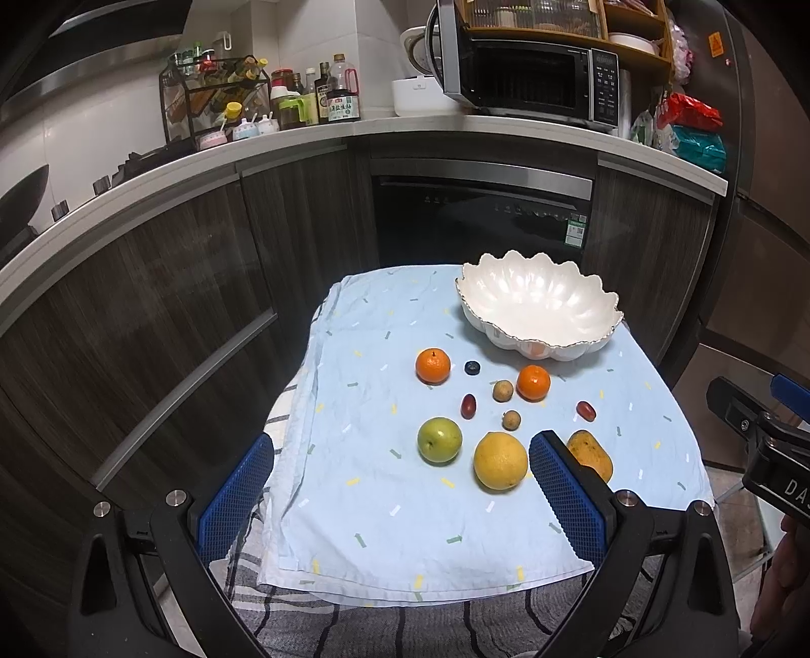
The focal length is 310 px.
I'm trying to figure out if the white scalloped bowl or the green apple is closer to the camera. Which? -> The green apple
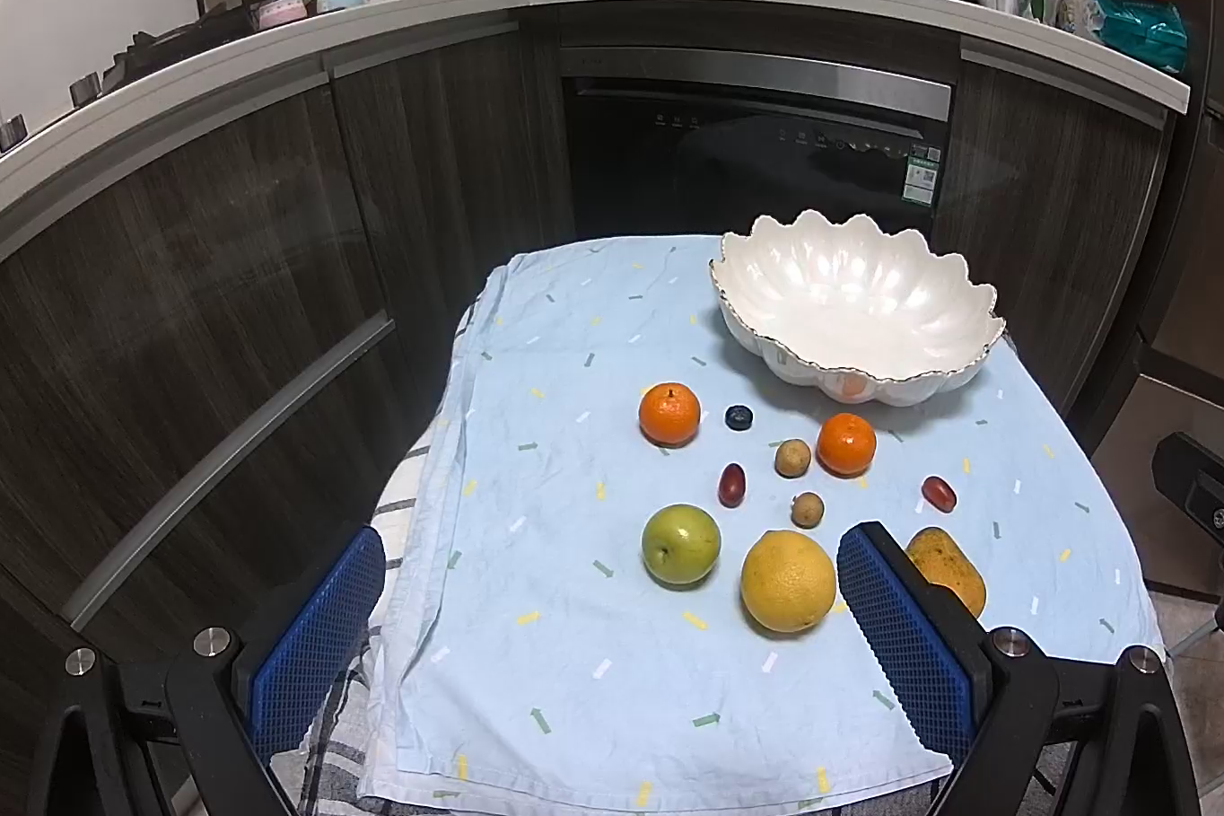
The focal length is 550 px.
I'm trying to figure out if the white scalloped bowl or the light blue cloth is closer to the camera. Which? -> The light blue cloth
